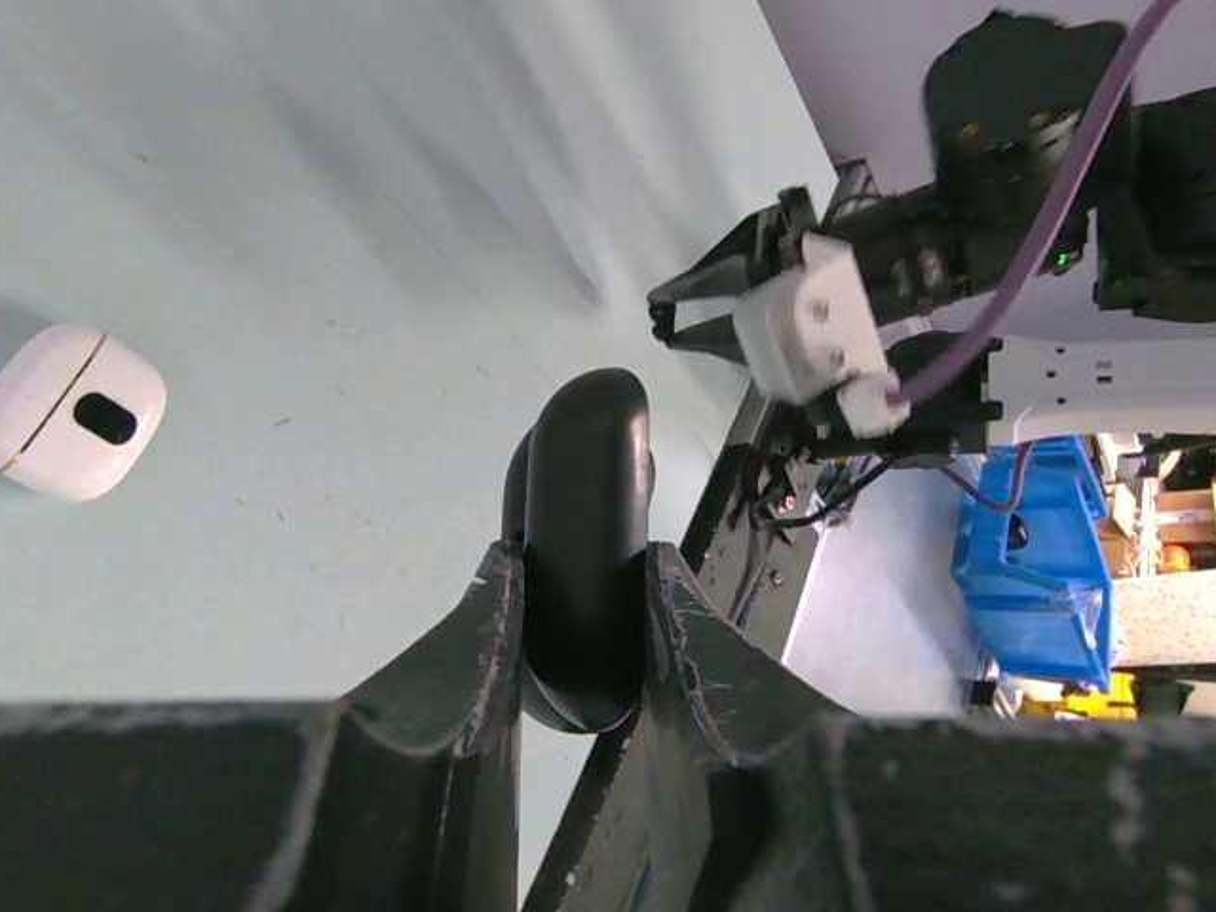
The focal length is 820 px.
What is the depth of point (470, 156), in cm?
41.7
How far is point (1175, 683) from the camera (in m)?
3.782
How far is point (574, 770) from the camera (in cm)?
43.6
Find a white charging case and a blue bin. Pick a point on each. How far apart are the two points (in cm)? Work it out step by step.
White charging case: pixel (75, 399), depth ≈ 25.3 cm
Blue bin: pixel (1038, 589), depth ≈ 83.2 cm
Gap in the image plane ≈ 62.8 cm
Depth gap = 83.2 - 25.3 = 57.9 cm
Total distance = √(gap in the image plane² + depth gap²) = √(62.8² + 57.9²) = 85.4 cm
